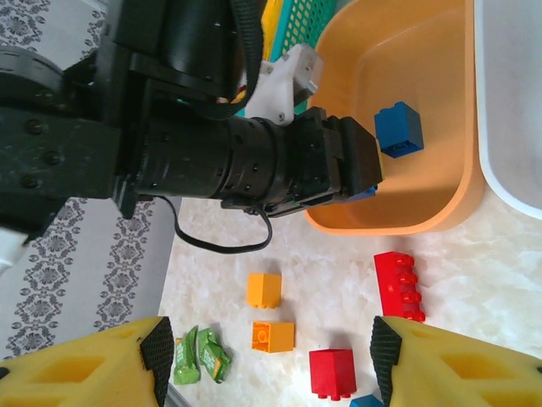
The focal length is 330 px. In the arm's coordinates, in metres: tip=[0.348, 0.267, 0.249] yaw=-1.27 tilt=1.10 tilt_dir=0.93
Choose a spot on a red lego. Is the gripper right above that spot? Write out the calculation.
Red lego: pixel (400, 297)
Where the gripper would land: (520, 329)
Offset right in the image ≈ -0.071 m
Offset up in the image ≈ 0.026 m
Image right, in the arm's axes = (cos(yaw), sin(yaw)) = (cos(-1.27), sin(-1.27)) = (0.296, -0.955)
Image up, in the arm's axes = (-sin(yaw), cos(yaw)) = (0.955, 0.296)
Move = offset right * image right + offset up * image up = -0.071 * (0.296, -0.955) + 0.026 * (0.955, 0.296) = (0.004, 0.076) m
Goal = tip + move = (0.348, 0.267) + (0.004, 0.076) = (0.352, 0.343) m
Distance to move = sqrt(0.004^2 + 0.076^2) = 0.076 m
Lined up (within 0.02 m)? 0.076 >= 0.02, so no
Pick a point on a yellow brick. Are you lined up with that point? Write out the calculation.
Yellow brick: pixel (264, 286)
Where the gripper would land: (520, 329)
Offset right in the image ≈ -0.249 m
Offset up in the image ≈ 0.053 m
Image right, in the arm's axes = (cos(yaw), sin(yaw)) = (cos(-1.27), sin(-1.27)) = (0.296, -0.955)
Image up, in the arm's axes = (-sin(yaw), cos(yaw)) = (0.955, 0.296)
Move = offset right * image right + offset up * image up = -0.249 * (0.296, -0.955) + 0.053 * (0.955, 0.296) = (-0.023, 0.253) m
Goal = tip + move = (0.348, 0.267) + (-0.023, 0.253) = (0.325, 0.520) m
Distance to move = sqrt((-0.023)^2 + 0.253^2) = 0.254 m
Lined up (within 0.02 m)? 0.254 >= 0.02, so no
